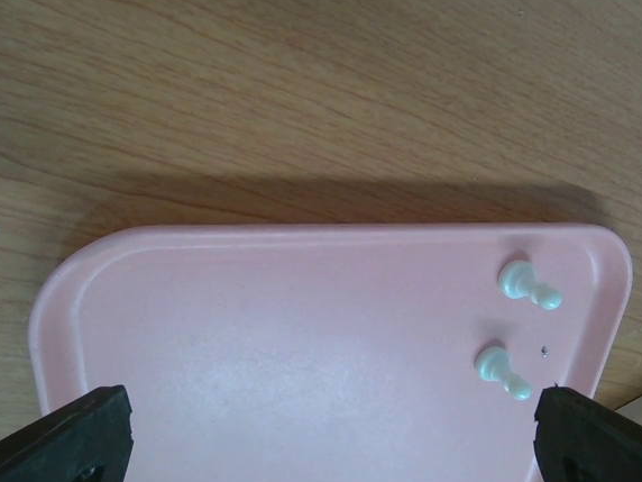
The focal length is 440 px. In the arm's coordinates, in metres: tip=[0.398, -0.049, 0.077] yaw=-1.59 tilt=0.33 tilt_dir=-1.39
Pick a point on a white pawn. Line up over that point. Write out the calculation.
White pawn: pixel (517, 281)
Where the gripper would land: (276, 295)
Offset right in the image ≈ 0.095 m
Offset up in the image ≈ -0.005 m, ignoring height (the point only appears above the landing spot because of the viewpoint)
Image right, in the arm's axes = (cos(yaw), sin(yaw)) = (cos(-1.59), sin(-1.59)) = (-0.019, -1.000)
Image up, in the arm's axes = (-sin(yaw), cos(yaw)) = (1.000, -0.019)
Move = offset right · image right + offset up · image up = 0.095 · (-0.019, -1.000) + (-0.005) · (1.000, -0.019) = (-0.007, -0.095) m
New position = tip + move = (0.398, -0.049) + (-0.007, -0.095) = (0.391, -0.144) m
Length of the move = √((-0.007)² + (-0.095)²) = 0.095 m
Lined up already (within 0.02 m)? 0.095 ≥ 0.02, so no
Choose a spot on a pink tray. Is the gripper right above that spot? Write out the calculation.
Pink tray: pixel (293, 361)
Where the gripper would land: (276, 295)
Offset right in the image ≈ 0.006 m
Offset up in the image ≈ -0.028 m
Image right, in the arm's axes = (cos(yaw), sin(yaw)) = (cos(-1.59), sin(-1.59)) = (-0.019, -1.000)
Image up, in the arm's axes = (-sin(yaw), cos(yaw)) = (1.000, -0.019)
Move = offset right · image right + offset up · image up = 0.006 · (-0.019, -1.000) + (-0.028) · (1.000, -0.019) = (-0.028, -0.005) m
New position = tip + move = (0.398, -0.049) + (-0.028, -0.005) = (0.370, -0.054) m
Length of the move = √((-0.028)² + (-0.005)²) = 0.028 m
Lined up (within 0.02 m)? 0.028 ≥ 0.02, so no
